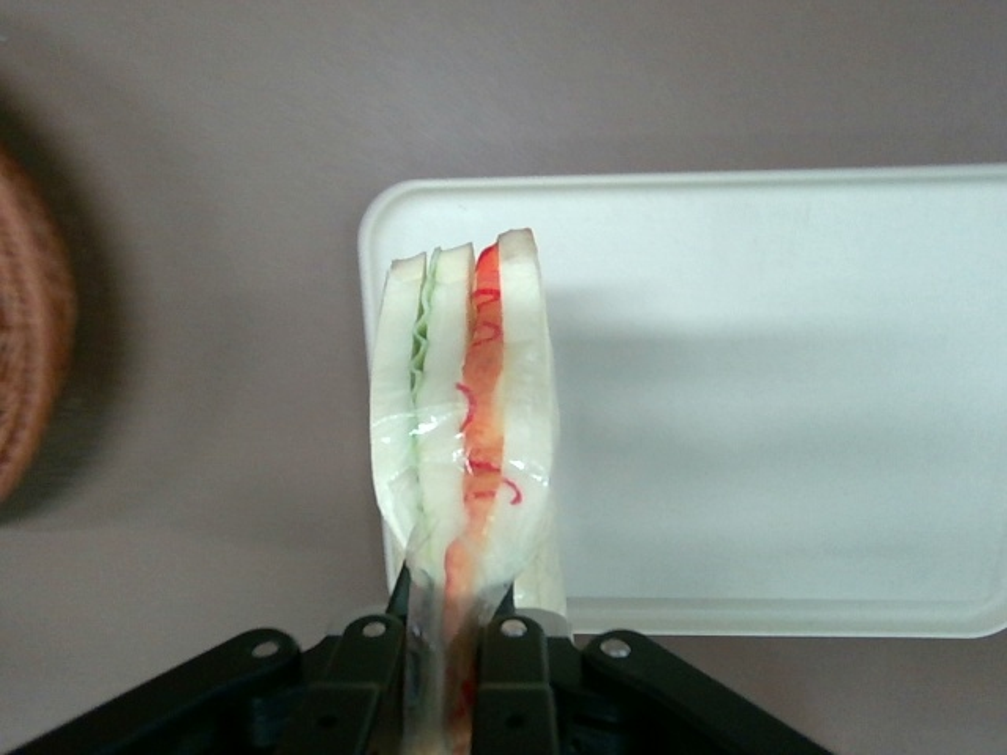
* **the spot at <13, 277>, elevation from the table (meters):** 0.053
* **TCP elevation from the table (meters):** 0.189
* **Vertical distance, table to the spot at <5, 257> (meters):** 0.054
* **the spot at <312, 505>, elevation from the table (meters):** 0.000
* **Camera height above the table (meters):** 0.333
